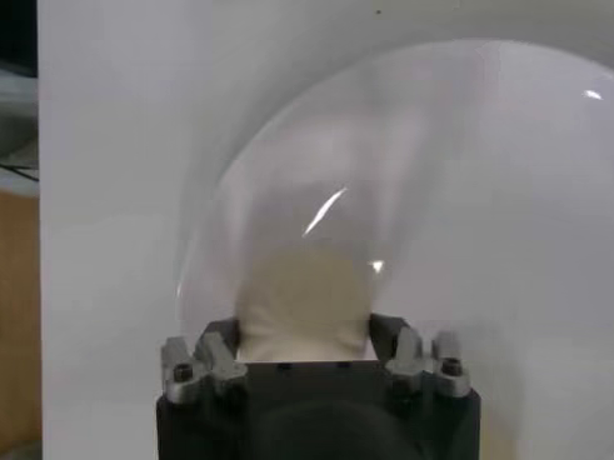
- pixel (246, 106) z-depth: 0.25 meters.
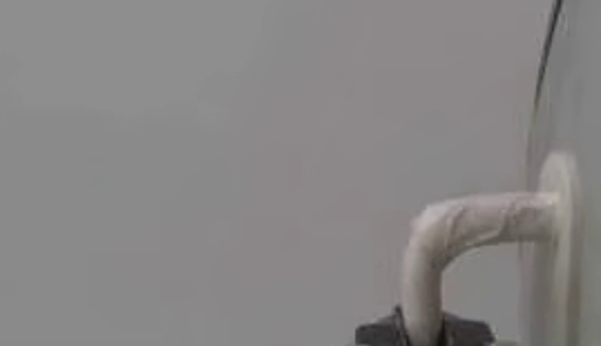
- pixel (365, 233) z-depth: 0.49 meters.
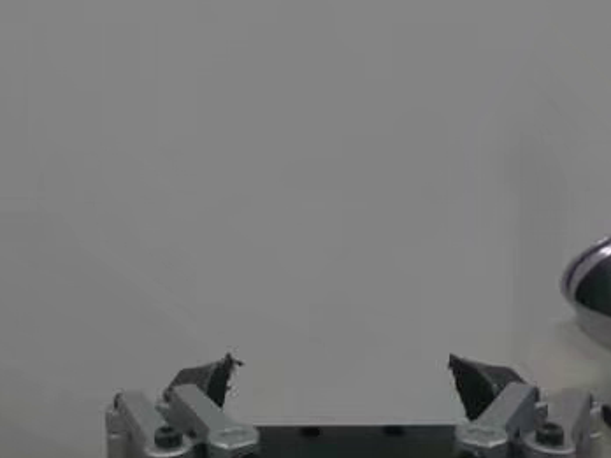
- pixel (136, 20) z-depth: 0.56 meters.
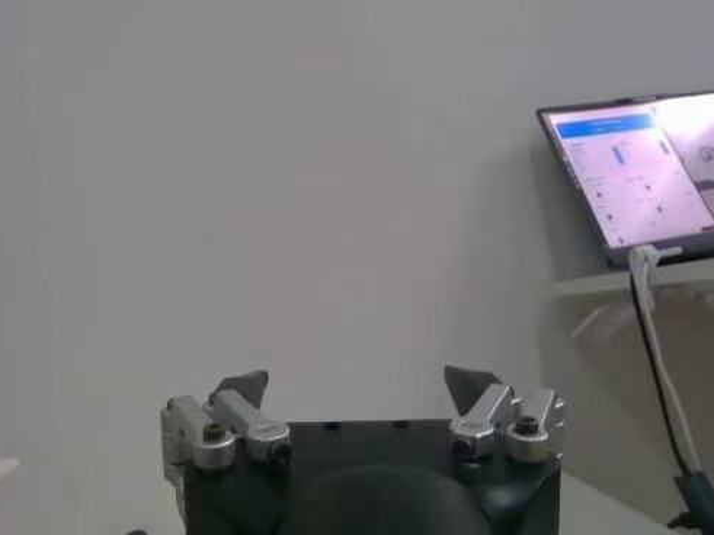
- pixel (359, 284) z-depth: 0.62 meters.
